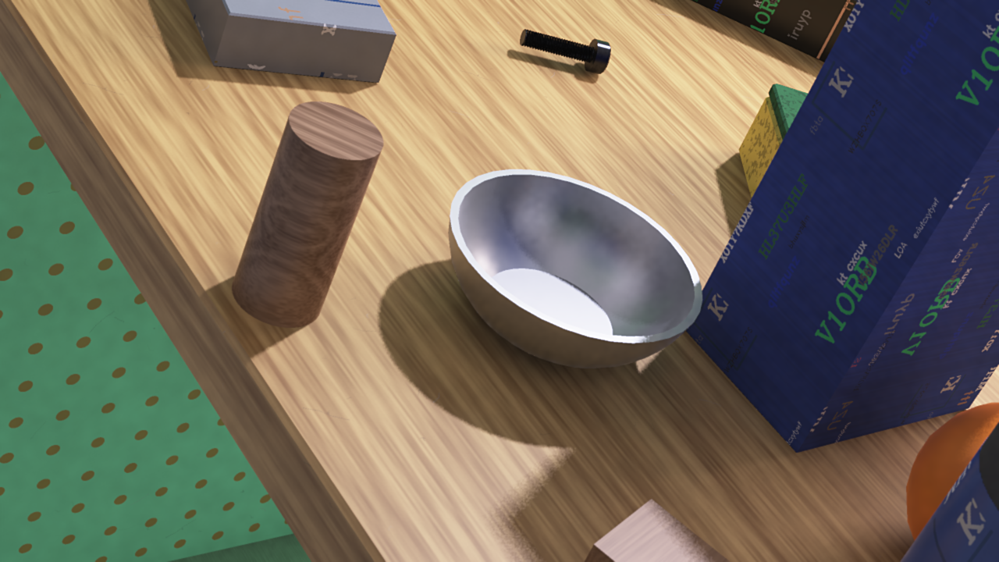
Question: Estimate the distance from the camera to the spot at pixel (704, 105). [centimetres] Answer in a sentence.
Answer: It's 81.0 cm away.

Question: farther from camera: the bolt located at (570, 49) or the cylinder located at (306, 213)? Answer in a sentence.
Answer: The farther one is the bolt.

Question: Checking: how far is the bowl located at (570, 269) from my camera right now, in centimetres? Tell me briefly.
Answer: 64.9 cm or so.

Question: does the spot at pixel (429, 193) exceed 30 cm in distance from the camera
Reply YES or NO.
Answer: YES

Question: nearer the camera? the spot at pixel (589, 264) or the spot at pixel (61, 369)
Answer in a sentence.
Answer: That would be the spot at pixel (589, 264).

